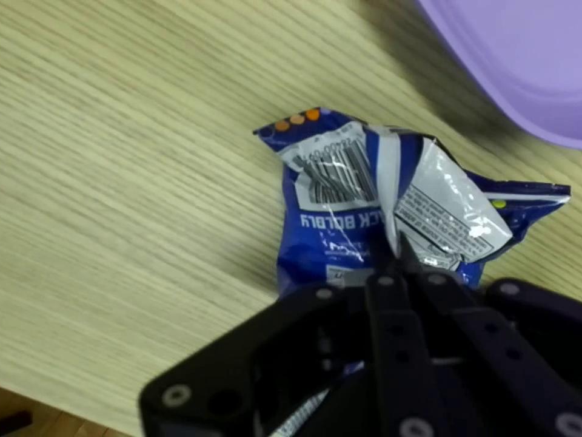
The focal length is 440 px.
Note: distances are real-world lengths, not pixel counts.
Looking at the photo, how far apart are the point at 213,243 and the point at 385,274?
0.104 meters

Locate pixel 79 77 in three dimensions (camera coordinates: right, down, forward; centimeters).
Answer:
(-8.6, -5.7, 18.3)

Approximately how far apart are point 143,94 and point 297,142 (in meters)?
0.075

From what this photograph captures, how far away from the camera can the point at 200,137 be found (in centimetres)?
19.3

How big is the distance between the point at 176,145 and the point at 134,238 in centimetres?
4.9

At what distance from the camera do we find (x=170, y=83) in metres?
0.185

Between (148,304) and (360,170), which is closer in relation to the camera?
(360,170)

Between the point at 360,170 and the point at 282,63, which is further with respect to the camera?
the point at 282,63

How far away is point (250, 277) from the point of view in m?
0.217

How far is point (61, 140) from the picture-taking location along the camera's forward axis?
19.1cm

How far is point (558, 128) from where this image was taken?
174 mm

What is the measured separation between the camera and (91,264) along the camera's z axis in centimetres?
21.1

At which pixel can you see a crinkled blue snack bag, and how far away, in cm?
[326,240], 15.8 cm

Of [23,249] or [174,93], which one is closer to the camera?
[174,93]

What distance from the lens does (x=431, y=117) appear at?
19.4 cm

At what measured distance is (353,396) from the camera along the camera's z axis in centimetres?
8.6

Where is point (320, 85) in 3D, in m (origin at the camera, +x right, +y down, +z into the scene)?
(0.013, -0.057, 0.187)

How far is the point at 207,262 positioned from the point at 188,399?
5.14 inches
